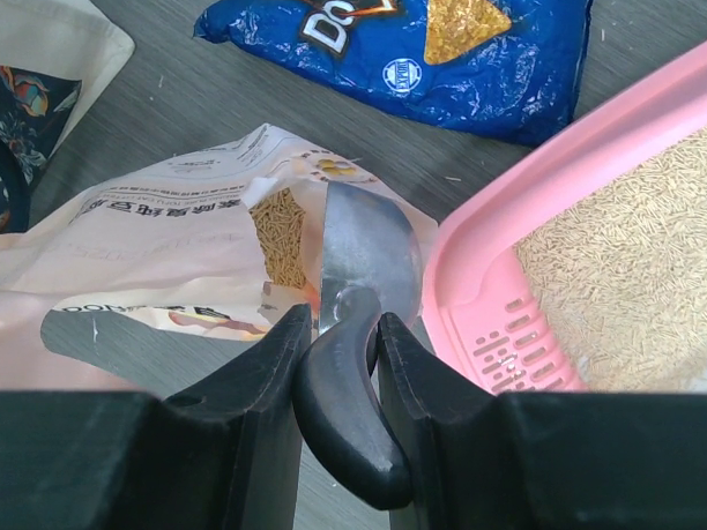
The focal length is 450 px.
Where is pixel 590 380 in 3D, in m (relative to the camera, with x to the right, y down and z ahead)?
(0.196, 0.096, 0.373)

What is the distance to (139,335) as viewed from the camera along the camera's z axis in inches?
16.86

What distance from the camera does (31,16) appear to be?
32.6 cm

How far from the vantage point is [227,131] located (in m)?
0.40

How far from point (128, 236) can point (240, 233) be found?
5.0cm

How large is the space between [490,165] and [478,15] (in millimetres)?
112

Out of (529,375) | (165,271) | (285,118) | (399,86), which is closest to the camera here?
(165,271)

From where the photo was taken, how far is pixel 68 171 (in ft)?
1.39

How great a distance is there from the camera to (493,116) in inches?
13.49

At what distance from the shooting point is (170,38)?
401 millimetres

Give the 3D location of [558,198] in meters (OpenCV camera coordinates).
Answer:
(0.119, -0.039, 0.261)

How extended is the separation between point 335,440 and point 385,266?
3.46 inches

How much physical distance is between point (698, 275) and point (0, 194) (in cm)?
56.8

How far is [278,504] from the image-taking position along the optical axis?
8.6 cm

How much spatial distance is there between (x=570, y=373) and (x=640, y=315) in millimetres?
110

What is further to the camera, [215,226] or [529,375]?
[529,375]

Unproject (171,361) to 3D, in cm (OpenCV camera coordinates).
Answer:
(-17.2, 9.2, 42.6)

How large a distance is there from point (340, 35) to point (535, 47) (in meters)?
0.14

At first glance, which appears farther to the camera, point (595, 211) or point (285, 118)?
point (285, 118)

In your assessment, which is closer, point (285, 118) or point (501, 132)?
point (501, 132)

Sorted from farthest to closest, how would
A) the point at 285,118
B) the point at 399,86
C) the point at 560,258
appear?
the point at 285,118 → the point at 560,258 → the point at 399,86

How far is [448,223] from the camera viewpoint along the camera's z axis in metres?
0.30

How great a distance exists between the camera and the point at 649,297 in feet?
1.18
